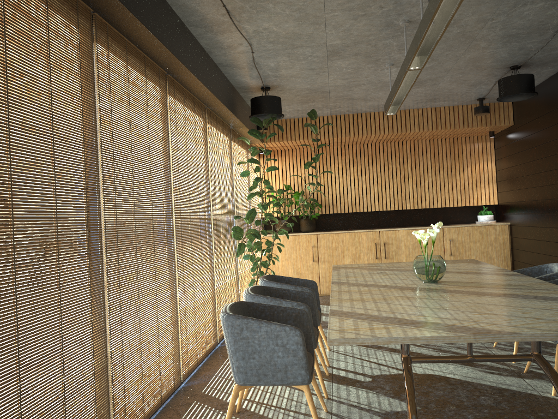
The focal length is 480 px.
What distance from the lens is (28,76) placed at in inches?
101

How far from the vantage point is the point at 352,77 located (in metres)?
6.73

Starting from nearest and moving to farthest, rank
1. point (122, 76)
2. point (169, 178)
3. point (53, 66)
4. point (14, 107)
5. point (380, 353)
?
point (14, 107)
point (53, 66)
point (122, 76)
point (169, 178)
point (380, 353)

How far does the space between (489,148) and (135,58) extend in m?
8.08

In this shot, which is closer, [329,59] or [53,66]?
[53,66]

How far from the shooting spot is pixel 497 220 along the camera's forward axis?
32.8ft

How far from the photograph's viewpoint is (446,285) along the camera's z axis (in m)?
4.16

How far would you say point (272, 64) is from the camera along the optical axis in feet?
19.7

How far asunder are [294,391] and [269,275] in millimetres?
1535

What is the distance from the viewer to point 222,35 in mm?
4964

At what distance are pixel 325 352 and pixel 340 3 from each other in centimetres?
347

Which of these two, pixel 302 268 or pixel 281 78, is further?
pixel 302 268

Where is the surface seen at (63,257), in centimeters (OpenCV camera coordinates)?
(-125, 28, 280)

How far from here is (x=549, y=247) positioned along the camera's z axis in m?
7.63

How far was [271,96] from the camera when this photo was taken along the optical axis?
22.4 feet

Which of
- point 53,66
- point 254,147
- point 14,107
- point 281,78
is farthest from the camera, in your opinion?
point 254,147

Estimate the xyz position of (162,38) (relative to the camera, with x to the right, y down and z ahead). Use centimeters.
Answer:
(-96, -141, 399)

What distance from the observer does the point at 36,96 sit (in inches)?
103

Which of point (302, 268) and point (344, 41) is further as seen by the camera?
point (302, 268)

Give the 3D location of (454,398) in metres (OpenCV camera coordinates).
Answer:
(1.47, 1.58, 4.05)

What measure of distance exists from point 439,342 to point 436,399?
6.12ft

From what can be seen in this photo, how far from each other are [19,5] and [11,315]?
159 cm

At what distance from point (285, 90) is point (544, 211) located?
4.55 meters
